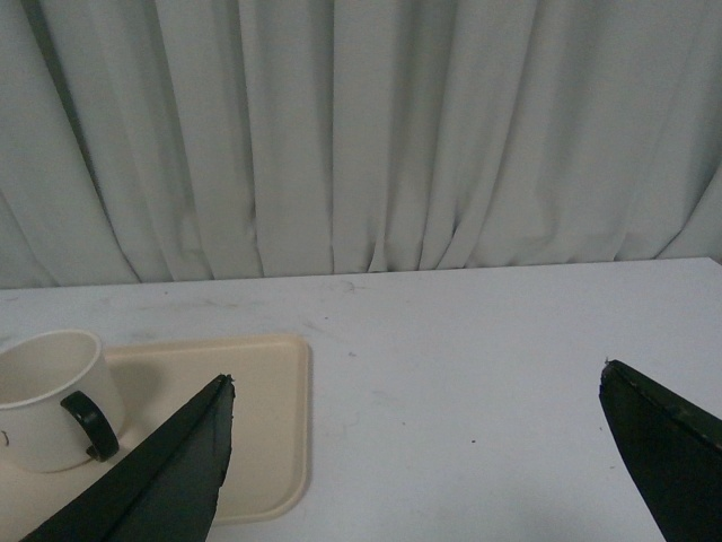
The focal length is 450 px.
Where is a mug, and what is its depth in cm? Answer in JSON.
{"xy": [61, 403], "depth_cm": 34.2}
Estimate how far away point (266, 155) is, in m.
0.514
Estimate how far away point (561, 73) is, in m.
0.500
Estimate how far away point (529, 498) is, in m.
0.353
